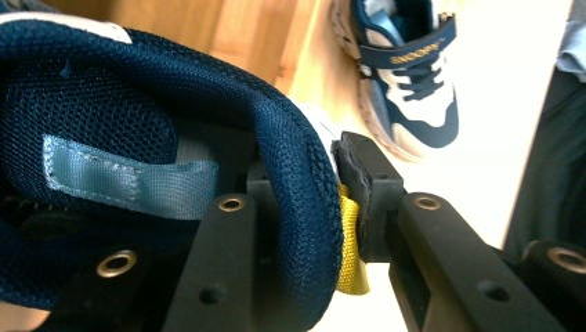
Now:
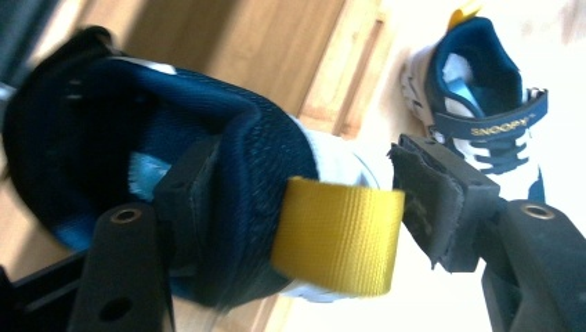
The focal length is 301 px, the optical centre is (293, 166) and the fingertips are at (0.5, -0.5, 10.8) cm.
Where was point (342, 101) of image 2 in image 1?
[252, 34]
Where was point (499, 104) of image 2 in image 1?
[415, 31]
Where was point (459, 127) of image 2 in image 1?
[381, 58]
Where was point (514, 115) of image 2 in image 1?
[427, 40]
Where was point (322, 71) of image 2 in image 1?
[228, 3]
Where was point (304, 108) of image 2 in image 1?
[215, 44]
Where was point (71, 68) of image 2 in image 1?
out of view
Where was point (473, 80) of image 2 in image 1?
[396, 11]
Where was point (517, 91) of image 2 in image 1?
[428, 17]
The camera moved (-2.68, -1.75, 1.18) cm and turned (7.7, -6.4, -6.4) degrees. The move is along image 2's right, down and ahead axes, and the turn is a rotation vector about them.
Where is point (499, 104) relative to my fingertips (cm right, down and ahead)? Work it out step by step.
Same point in image 1: (415, 31)
Lens distortion: small
With the camera's turn undone = (415, 31) rotated by (-7.7, 6.4, 6.4) degrees = (462, 87)
Disparity in x = 462 - 499 = -37 px
Pixels from centre = 462 - 293 = 169 px
Depth = (focal length * move right - pixels from centre * move ahead) / disparity = (301 * (-2.68) - 169 * 1.18) / (-37) = (-806.68 - 199.42) / (-37) = -1006.1 / (-37) = 27.2 cm
Right of the camera ~ 18.8 cm
Down from the camera ~ -5.7 cm
From the fingertips = (right, down, depth) - fingertips = (18.8, -5.7, 27.2) - (0.5, -0.5, 10.8) = (18.3, -5.2, 16.4) cm
Is that point where the fingertips would close? no
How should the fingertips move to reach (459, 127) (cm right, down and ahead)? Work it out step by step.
Same point in image 1: (381, 58)
Lens distortion: small
With the camera's turn undone = (381, 58) rotated by (-7.7, 6.4, 6.4) degrees = (424, 111)
Disparity in x = 424 - 459 = -35 px
Pixels from centre = 424 - 293 = 131 px
Depth = (focal length * move right - pixels from centre * move ahead) / disparity = (301 * (-2.68) - 131 * 1.18) / (-35) = (-806.68 - 154.58) / (-35) = -961.26 / (-35) = 27.5 cm
Right of the camera = (x - centre x) * depth / focal length = (459 - 293) * 27.5 / 301 = 15.2 cm
Down from the camera = (y - centre y) * depth / focal length = (127 - 166) * 27.5 / 301 = -3.6 cm
From the fingertips = (right, down, depth) - fingertips = (15.2, -3.6, 27.5) - (0.5, -0.5, 10.8) = (14.7, -3.1, 16.7) cm
Is that point where the fingertips would close? no
